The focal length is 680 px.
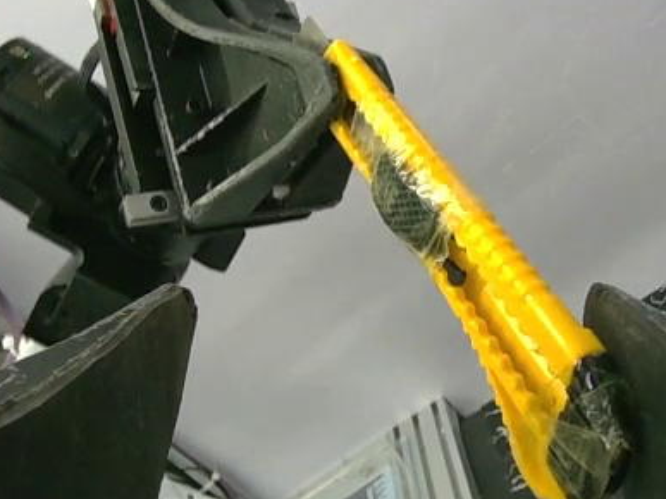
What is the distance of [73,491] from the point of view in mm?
102

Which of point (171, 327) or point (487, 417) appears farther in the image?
point (487, 417)

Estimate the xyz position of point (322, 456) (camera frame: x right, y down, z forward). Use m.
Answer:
(-0.012, 0.268, 0.890)

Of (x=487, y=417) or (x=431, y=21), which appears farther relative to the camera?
(x=487, y=417)

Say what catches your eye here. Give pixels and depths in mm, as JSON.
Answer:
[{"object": "yellow knife", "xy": [444, 255], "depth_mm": 141}]

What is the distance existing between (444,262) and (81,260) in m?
0.241

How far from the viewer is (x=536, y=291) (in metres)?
0.121

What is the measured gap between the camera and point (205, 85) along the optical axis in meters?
0.231

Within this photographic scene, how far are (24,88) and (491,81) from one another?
1.582ft

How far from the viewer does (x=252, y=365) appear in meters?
0.818

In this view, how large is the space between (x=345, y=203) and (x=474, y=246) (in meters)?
0.594

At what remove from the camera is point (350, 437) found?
2.878ft

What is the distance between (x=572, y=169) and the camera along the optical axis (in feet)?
2.341

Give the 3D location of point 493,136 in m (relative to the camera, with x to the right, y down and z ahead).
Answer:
(0.169, -0.119, 0.695)

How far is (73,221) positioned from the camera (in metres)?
0.330

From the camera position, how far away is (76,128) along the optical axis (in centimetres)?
30.0

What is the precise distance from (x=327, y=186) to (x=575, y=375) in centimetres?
13.0

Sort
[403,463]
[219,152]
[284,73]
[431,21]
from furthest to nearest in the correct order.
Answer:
[403,463] > [431,21] > [219,152] > [284,73]
